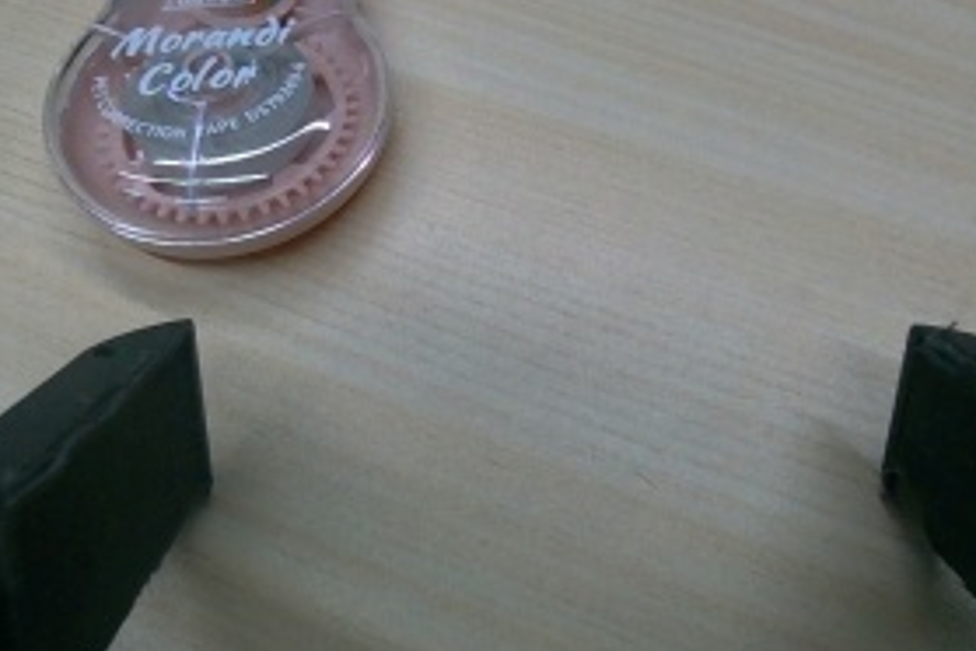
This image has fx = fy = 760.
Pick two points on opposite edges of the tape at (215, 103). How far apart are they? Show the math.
Real size ~ 5.0 cm
Edge pixels: (101, 7), (380, 155)
Apparent size = sqrt((380 - 101)**2 + (155 - 7)**2) = 316 px
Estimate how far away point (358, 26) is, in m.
0.126
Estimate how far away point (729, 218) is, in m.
0.119
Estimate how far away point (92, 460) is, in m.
0.063
